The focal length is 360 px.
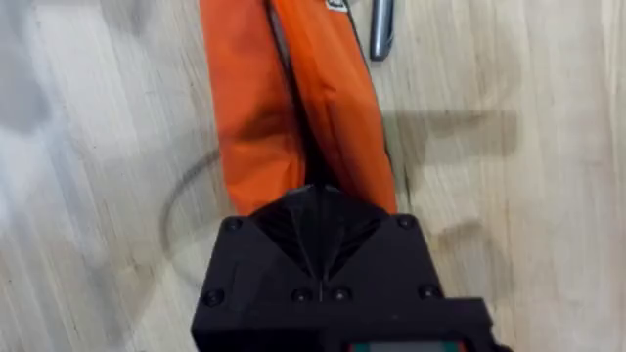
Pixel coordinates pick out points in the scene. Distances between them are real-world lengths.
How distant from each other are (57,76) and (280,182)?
187 mm

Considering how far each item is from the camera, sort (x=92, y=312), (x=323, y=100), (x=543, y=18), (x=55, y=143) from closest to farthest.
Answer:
(x=323, y=100) < (x=543, y=18) < (x=55, y=143) < (x=92, y=312)

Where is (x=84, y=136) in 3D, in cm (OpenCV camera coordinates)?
(-16.8, -2.5, 25.7)

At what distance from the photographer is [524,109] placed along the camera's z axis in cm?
23.8

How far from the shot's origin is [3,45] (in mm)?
250

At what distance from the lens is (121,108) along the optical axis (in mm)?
252

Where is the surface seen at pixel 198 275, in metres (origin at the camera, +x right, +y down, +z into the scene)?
(-0.090, 0.079, 0.269)

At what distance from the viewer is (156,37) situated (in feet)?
0.799

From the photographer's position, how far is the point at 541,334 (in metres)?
0.262

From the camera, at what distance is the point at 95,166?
26.0cm

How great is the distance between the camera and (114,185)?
0.262 m

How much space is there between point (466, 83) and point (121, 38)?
9.25 inches

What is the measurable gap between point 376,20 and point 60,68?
0.220 metres

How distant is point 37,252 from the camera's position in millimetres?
274

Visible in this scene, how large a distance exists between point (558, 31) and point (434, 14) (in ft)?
0.261

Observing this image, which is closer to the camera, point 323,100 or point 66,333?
point 323,100

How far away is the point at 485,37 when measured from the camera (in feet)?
0.762

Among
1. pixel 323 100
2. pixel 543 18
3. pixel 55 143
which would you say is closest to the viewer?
pixel 323 100

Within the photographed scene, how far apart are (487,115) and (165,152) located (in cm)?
22.4

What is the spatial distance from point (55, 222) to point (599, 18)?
40.3 cm

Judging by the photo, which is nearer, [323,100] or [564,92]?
[323,100]

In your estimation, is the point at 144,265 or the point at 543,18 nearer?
the point at 543,18

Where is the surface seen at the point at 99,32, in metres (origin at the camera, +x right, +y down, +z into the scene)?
(-0.150, -0.095, 0.245)
